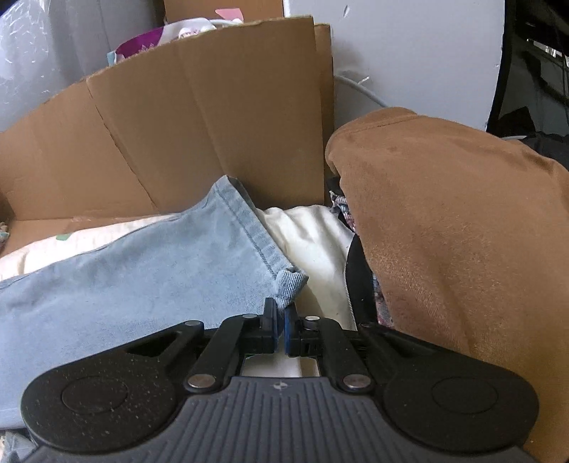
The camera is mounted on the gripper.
**Where along the depth axis is the spot at pixel (409, 72), counting from the camera? Measure in millimeters. Roughly is fine. Just the number.**
194

**From the camera's point of view, which is nearer: the spot at pixel (101, 258) or the spot at pixel (197, 341)?**
spot at pixel (197, 341)

**The spot at pixel (101, 258) from the spot at pixel (207, 210), distance? Measure in millimeters. Roughly is fine. Just the number.**
138

**Need depth of the spot at pixel (433, 220) from the camera. Measure in millimeters. Roughly is fine. Just the number.**
103

**Quick one: depth of the spot at pixel (276, 38)? Measure in millimeters. Roughly is fine. Just the number.**
150

**How far apart are the spot at pixel (256, 140) and the spot at pixel (433, 220) in real space, point to point? Measure in millimeters. Roughly is fine. Just the number.**
180

**Which one is farther, camera-wise: the spot at pixel (256, 140) or the spot at pixel (207, 210)?**
spot at pixel (207, 210)

**Distance, the spot at pixel (276, 38) to the spot at pixel (197, 341)? Measure in millimeters. Roughly is fine. Just the number.**
196

